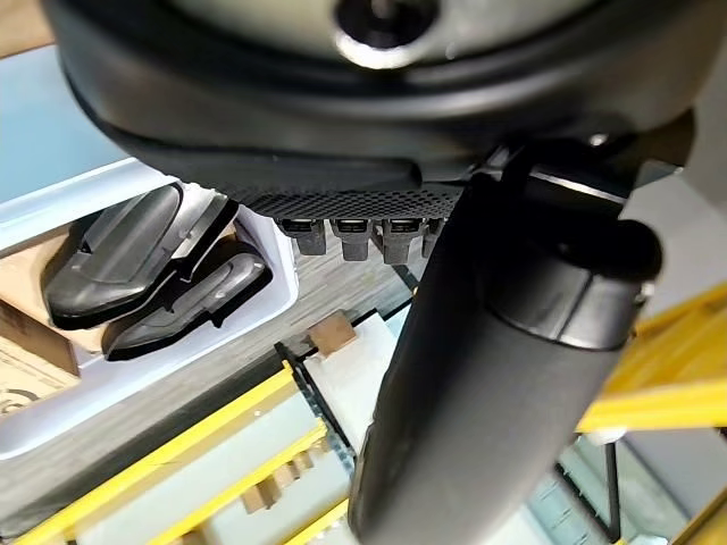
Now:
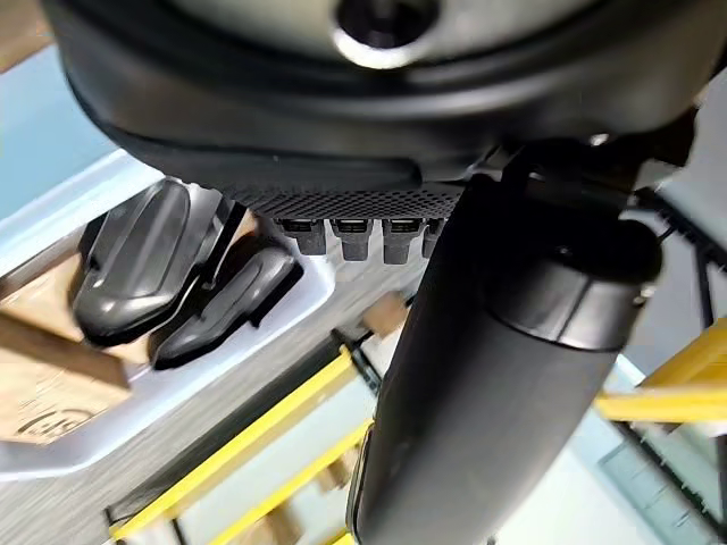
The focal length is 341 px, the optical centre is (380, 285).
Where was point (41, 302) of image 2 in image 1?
[13, 278]
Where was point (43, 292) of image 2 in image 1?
[18, 268]
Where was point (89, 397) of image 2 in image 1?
[36, 380]
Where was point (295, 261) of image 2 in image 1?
[266, 267]
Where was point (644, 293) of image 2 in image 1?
on the gripper
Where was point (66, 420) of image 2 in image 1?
[9, 401]
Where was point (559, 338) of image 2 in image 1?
on the gripper
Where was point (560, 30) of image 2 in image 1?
on the gripper
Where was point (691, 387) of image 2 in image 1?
hidden
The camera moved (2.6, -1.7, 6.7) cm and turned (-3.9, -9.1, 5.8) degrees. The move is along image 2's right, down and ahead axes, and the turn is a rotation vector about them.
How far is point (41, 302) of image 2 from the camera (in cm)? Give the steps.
In image 1: (13, 278)
Lens distortion: small
Corrected for the turn = (13, 278) rotated by (3.9, 9.1, -5.8) degrees = (113, 287)
Shift in x = 113 - 41 = 72 px
Pixels from centre = 113 - 380 = -267 px
Depth = (focal length * move right - pixels from centre * move ahead) / shift = (341 * 2.6 - (-267) * 6.7) / 72 = (886.6 - (-1788.9)) / 72 = 2675.5 / 72 = 37.2 cm
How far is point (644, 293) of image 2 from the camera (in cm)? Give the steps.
In image 1: it moves with the camera, so can't triangulate
Depth: about 4.8 cm
